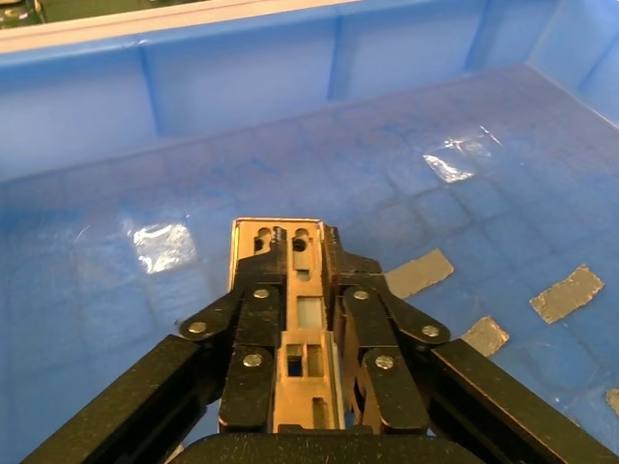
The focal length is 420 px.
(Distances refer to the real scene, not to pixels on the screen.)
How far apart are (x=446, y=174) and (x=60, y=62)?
23.1 cm

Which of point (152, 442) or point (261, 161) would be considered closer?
point (152, 442)

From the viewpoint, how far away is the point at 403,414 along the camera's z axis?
8.0cm

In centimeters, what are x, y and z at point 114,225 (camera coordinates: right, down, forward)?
(-10.8, -0.3, 22.6)

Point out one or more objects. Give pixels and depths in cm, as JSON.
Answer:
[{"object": "tray floor", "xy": [67, 320], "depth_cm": 19.0}]

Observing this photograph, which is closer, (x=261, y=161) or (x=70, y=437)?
(x=70, y=437)

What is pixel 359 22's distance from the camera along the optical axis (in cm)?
27.2

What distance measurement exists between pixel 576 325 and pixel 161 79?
25.7 centimetres

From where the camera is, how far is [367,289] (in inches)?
5.01

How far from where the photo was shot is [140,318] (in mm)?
194

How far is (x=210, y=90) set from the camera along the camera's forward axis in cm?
25.8

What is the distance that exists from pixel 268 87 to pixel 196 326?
206mm

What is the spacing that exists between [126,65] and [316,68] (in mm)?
120

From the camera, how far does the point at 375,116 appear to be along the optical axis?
0.998 ft

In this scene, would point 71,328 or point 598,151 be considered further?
point 598,151

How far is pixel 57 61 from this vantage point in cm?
20.9

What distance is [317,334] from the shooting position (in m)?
0.16

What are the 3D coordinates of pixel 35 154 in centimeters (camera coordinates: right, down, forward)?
(-16.1, -4.6, 23.7)
